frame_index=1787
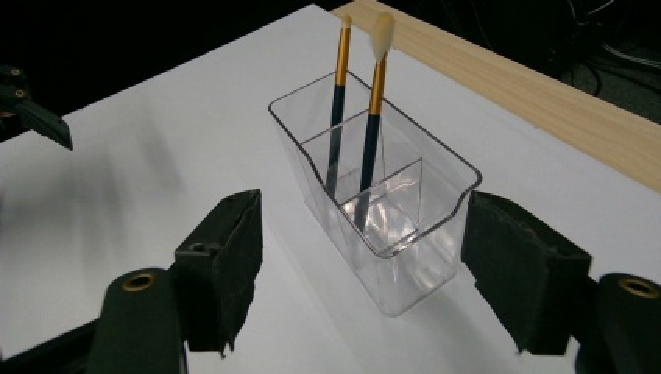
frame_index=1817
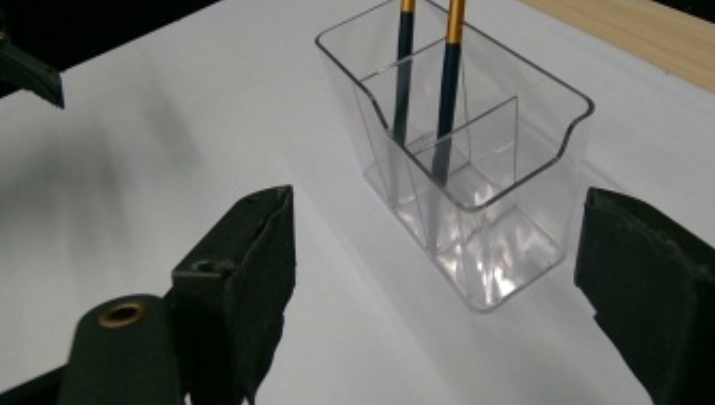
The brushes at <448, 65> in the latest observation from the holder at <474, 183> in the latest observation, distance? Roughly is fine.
Somewhere around 6 cm.
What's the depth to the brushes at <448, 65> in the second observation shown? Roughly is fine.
It's roughly 22 cm from the lens.
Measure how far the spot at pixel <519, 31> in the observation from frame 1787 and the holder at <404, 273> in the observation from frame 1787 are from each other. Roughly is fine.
144 cm or so.
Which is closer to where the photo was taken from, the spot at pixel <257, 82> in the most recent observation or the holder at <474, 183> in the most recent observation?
I'd say the holder at <474, 183> in the most recent observation.
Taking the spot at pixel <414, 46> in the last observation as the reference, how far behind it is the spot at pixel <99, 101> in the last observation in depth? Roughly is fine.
Approximately 20 cm.
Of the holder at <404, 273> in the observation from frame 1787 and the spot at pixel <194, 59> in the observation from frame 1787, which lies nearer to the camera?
The holder at <404, 273> in the observation from frame 1787.
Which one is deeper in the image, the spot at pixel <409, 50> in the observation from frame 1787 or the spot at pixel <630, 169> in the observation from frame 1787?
The spot at pixel <409, 50> in the observation from frame 1787 lies farther out.
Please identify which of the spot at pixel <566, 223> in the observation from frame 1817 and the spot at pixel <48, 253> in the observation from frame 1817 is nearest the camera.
the spot at pixel <566, 223> in the observation from frame 1817
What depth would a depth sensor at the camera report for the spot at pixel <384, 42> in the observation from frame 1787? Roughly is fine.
About 19 cm.
